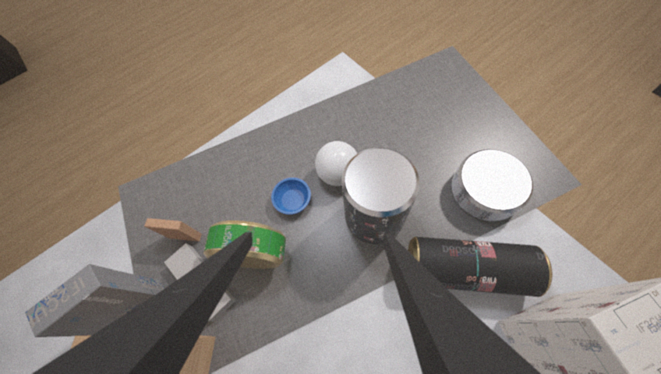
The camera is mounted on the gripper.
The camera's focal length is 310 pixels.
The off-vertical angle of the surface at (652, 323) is 90 deg.
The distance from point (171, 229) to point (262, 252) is 5 inches.
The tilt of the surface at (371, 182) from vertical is 90 deg.
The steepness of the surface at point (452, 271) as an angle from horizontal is 28 deg.
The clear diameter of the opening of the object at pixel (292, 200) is 2 inches.
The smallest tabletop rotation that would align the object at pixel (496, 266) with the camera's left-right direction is 6 deg.
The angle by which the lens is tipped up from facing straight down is 25 deg.
